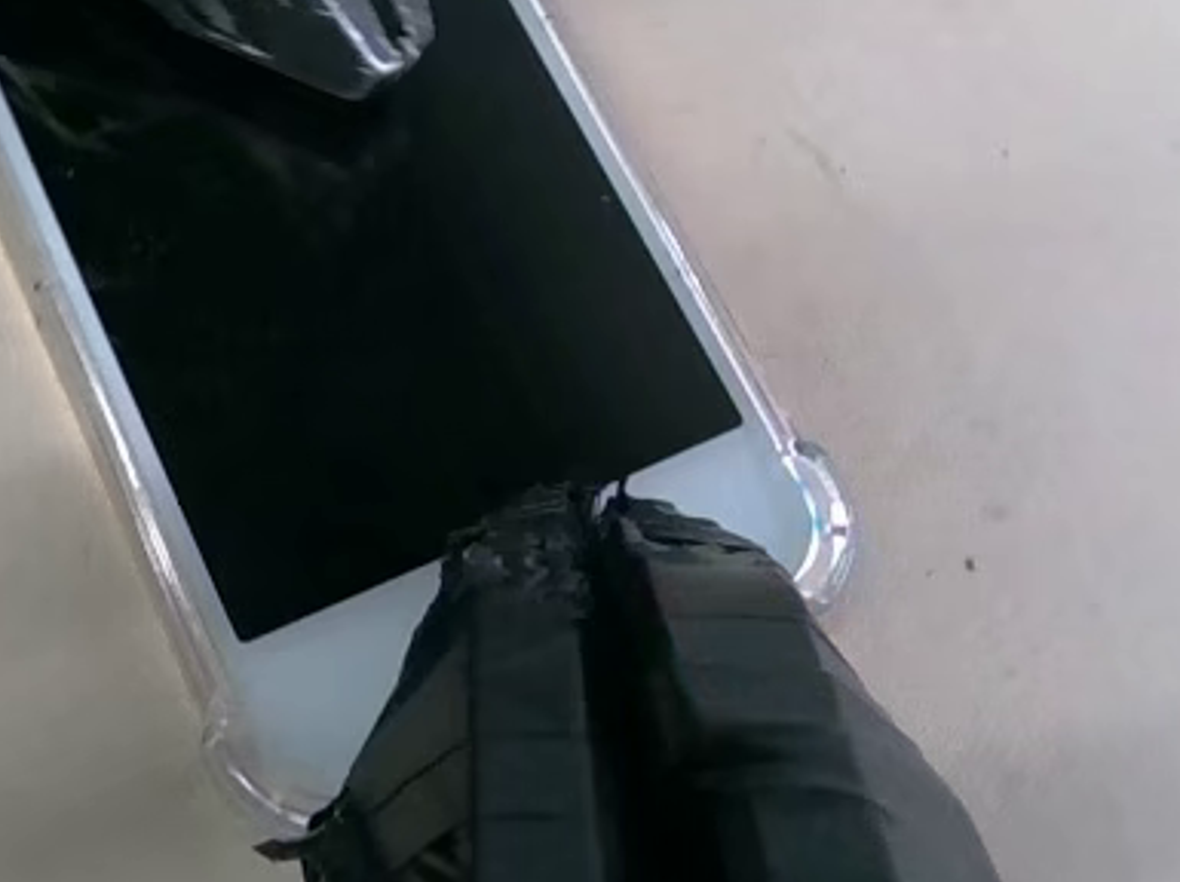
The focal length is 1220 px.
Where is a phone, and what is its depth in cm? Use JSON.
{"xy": [338, 326], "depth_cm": 10.1}
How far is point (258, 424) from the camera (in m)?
0.098
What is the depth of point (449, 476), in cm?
9.8
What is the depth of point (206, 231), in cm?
10.2
